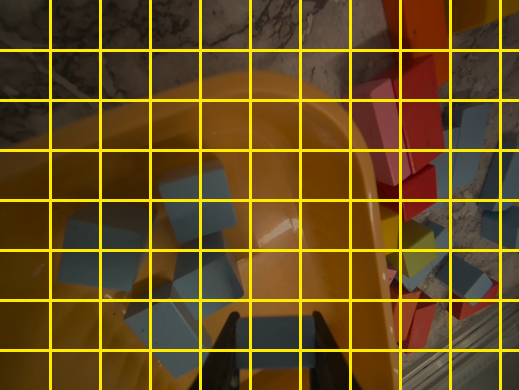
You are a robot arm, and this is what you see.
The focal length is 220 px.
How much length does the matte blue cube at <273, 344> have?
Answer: 2.6 cm.
